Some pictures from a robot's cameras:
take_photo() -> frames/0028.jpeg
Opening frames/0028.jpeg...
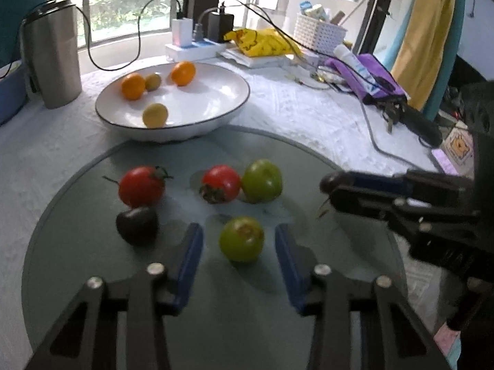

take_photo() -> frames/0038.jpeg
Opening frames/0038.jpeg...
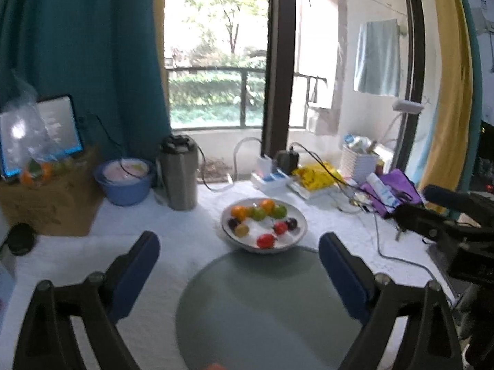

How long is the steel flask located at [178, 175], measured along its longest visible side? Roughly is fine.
Approximately 18 cm.
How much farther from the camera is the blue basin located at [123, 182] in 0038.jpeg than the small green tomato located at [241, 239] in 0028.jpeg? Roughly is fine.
32 cm.
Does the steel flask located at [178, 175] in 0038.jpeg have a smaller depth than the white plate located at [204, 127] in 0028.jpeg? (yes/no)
No.
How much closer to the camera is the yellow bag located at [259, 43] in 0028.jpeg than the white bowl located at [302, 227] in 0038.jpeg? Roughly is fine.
9 cm.
